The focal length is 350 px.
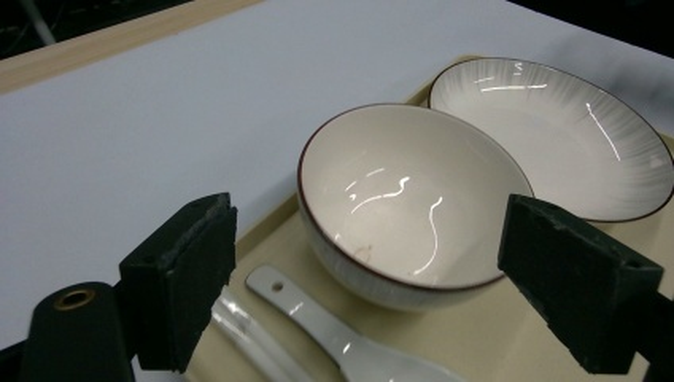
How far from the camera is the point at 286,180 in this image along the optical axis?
0.249 meters

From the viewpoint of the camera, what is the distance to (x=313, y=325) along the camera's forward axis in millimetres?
184

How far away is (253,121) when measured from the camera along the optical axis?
0.284 meters

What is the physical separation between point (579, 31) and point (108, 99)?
55.5 centimetres

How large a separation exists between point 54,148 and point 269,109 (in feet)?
0.519

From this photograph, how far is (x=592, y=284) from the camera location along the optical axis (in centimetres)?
6.6

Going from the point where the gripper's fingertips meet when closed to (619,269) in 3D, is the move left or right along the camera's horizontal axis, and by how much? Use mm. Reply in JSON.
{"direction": "right", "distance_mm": 41}

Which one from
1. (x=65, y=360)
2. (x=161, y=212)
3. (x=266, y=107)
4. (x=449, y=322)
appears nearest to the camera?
(x=65, y=360)

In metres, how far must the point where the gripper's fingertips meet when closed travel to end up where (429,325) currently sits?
0.109

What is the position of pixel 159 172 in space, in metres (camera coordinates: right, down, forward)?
(-0.125, -0.013, 0.242)

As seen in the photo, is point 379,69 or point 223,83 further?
point 379,69

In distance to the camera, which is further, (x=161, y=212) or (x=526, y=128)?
(x=526, y=128)

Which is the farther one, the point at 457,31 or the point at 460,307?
the point at 457,31

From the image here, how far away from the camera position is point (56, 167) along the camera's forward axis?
0.236m

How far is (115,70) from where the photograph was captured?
30.6cm

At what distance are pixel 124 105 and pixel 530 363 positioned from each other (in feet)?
1.099

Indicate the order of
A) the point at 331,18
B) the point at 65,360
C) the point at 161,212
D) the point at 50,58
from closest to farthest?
1. the point at 65,360
2. the point at 161,212
3. the point at 50,58
4. the point at 331,18

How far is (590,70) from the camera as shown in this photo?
0.392 meters

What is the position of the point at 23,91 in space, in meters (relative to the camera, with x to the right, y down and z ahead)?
(-0.255, -0.081, 0.278)

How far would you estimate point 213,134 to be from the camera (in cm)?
27.0

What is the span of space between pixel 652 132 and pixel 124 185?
0.406 meters

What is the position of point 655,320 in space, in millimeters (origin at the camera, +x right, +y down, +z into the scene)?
(56, 23, 61)

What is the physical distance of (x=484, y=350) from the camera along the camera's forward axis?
0.184 meters

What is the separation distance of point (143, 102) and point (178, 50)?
86 mm

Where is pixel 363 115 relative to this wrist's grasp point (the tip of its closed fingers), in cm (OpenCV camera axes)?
(0.5, -5.1, 8.6)

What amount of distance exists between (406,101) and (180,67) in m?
0.210

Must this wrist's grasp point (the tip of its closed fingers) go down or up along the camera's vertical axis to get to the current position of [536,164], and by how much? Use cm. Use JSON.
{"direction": "up", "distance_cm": 2.9}
